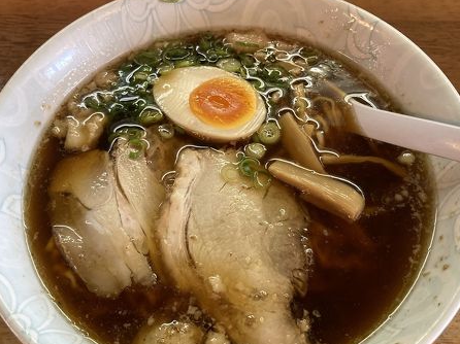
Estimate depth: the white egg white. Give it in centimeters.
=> around 37.8cm
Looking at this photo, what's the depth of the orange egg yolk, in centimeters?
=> around 38.0cm
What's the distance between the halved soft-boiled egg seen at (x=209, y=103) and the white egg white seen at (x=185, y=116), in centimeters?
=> around 1.3cm
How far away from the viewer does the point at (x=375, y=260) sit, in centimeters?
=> around 35.1cm
